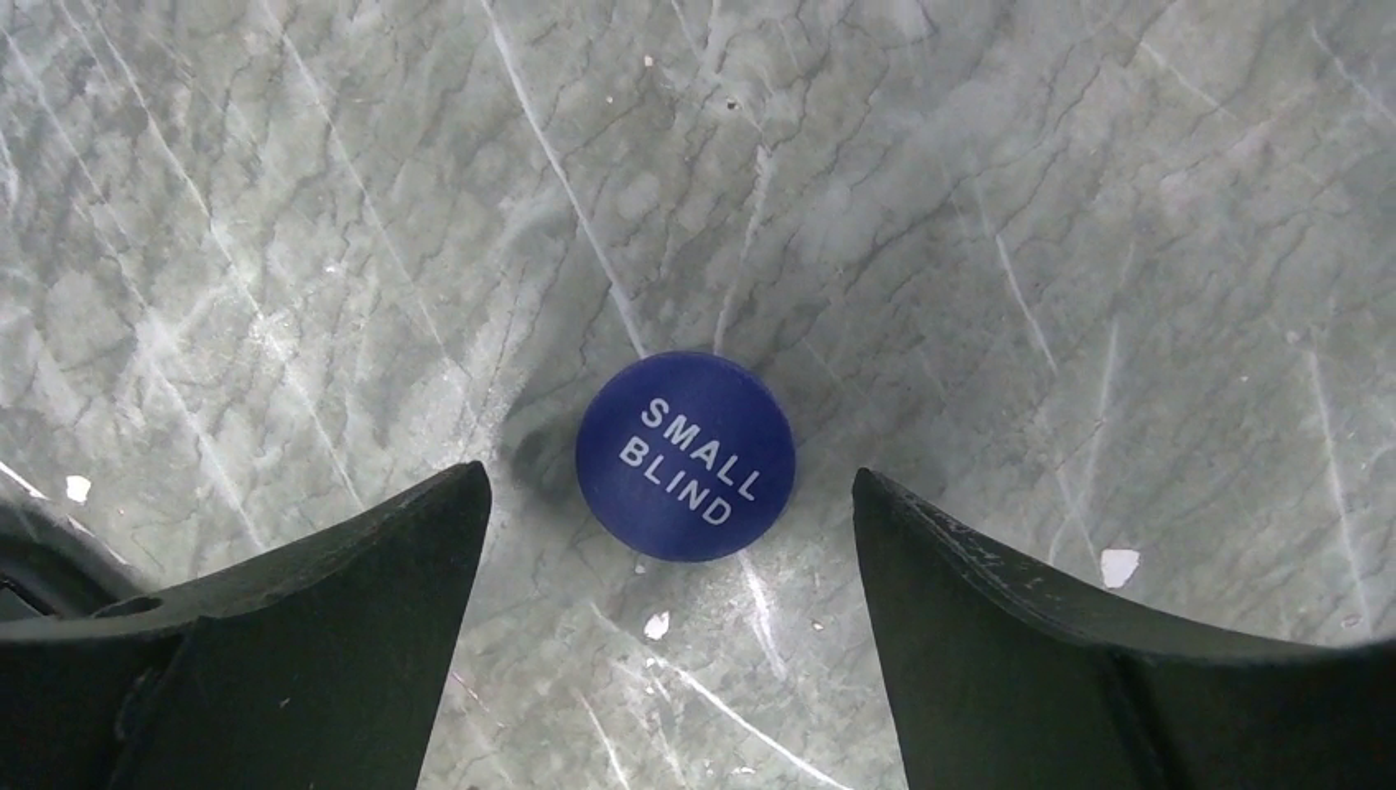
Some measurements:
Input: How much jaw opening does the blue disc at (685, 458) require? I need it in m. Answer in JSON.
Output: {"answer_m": 0.05}
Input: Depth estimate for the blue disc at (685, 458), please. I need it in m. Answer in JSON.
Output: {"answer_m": 0.16}
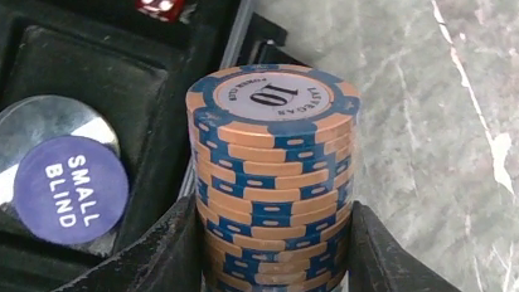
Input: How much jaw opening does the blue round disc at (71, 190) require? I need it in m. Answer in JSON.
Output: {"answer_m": 0.05}
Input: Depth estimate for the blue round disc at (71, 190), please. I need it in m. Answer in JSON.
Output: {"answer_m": 0.24}
